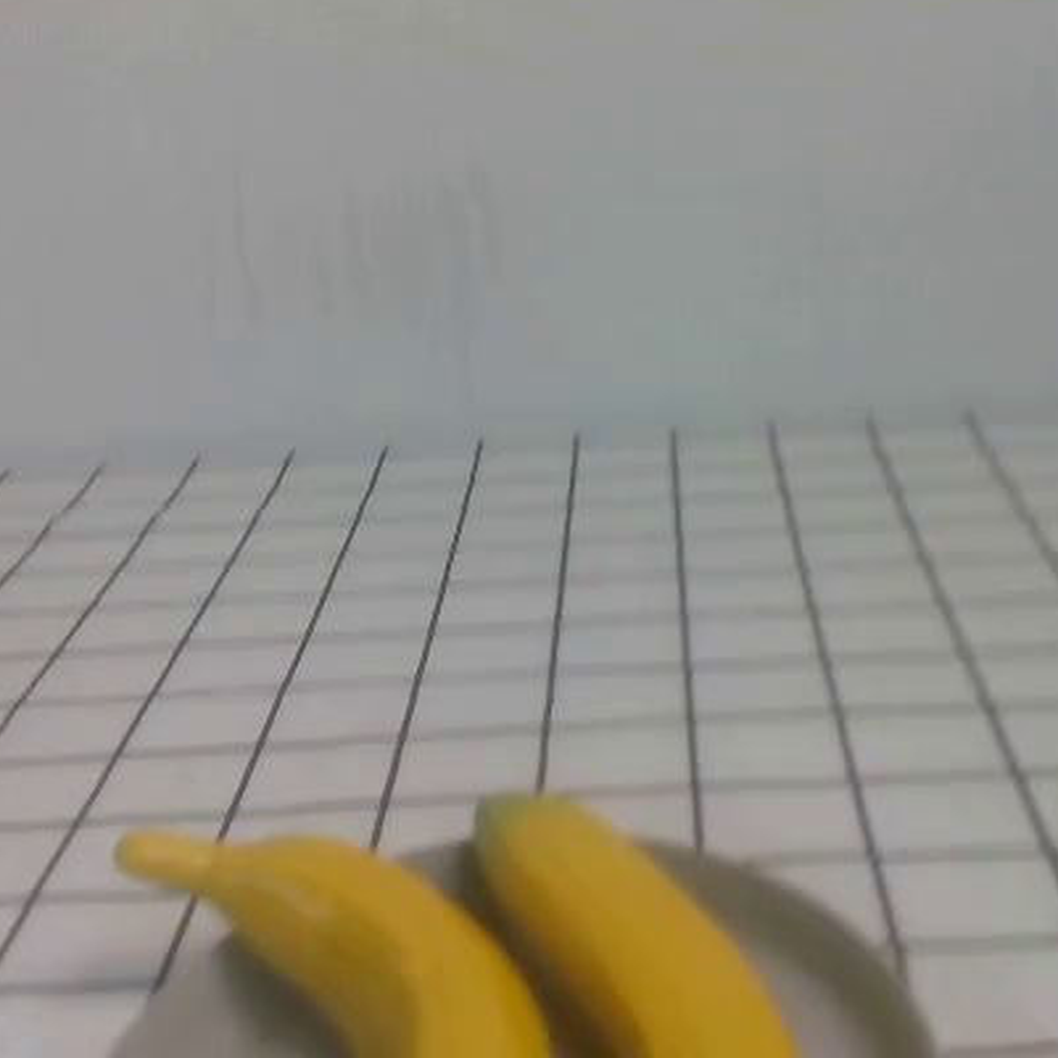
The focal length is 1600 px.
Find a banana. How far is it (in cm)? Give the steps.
Location: (668, 990)
Edge pixels: (566, 989), (684, 892)
Size in the image = sqrt((684 - 566)^2 + (989 - 892)^2) = 153 px
Physical size: about 3.5 cm
Depth = focal length * physical size / size in the image = 1600 * 3.5 / 153 = 36.6 cm
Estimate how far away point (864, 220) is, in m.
0.78
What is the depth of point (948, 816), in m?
0.49
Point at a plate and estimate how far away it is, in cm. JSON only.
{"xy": [222, 1006], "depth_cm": 40.9}
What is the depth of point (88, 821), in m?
0.51
